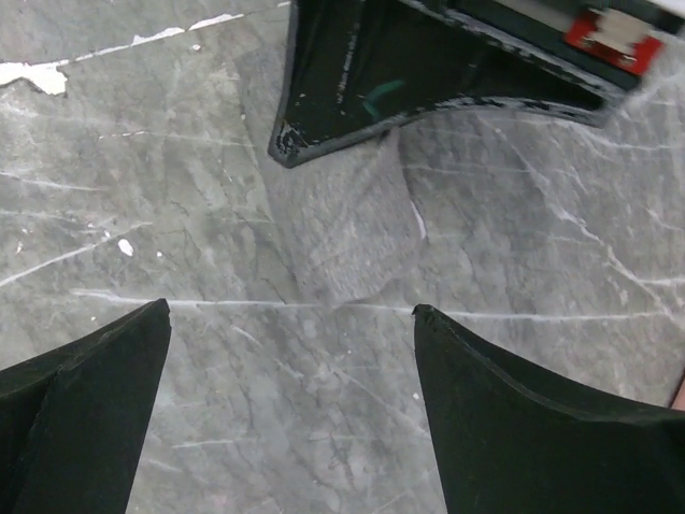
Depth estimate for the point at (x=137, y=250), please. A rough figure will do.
8 inches.
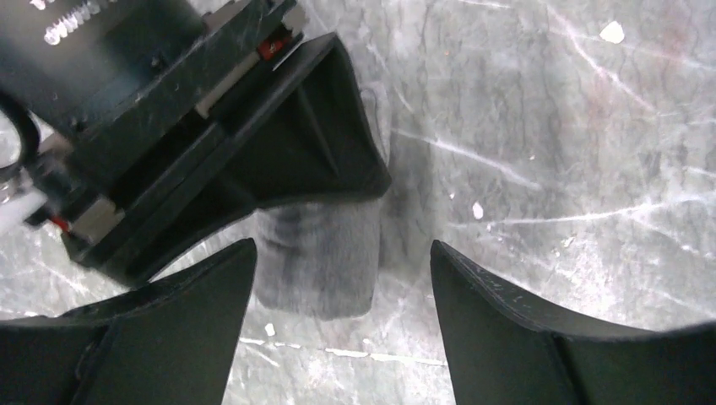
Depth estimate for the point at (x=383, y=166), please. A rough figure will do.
7 inches.
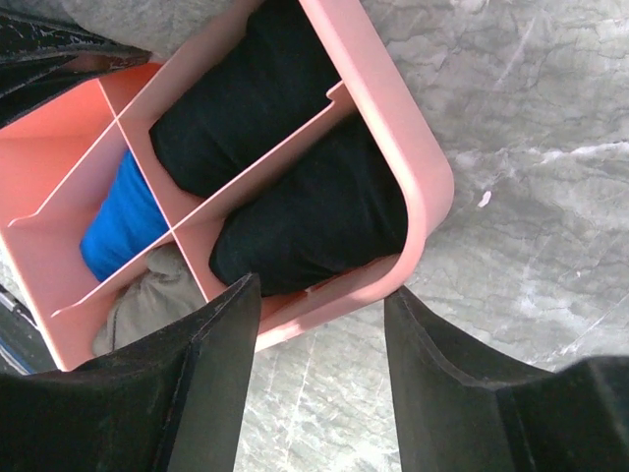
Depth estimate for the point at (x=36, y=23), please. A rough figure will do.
6 inches.
